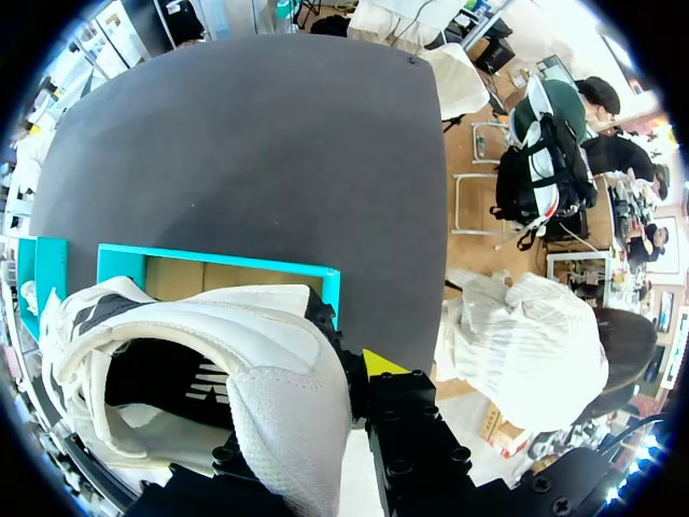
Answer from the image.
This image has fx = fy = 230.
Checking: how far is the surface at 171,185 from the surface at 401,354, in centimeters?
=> Roughly 56.3 centimeters in a straight line.
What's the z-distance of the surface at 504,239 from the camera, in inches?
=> The surface at 504,239 sits about 49.2 inches away.
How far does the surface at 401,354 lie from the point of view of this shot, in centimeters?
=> It's about 40.6 centimeters away.
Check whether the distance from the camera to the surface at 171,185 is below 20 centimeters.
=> no
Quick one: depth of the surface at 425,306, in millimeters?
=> Depth: 416 millimeters.
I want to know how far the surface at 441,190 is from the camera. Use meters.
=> Roughly 0.427 meters from the viewpoint.
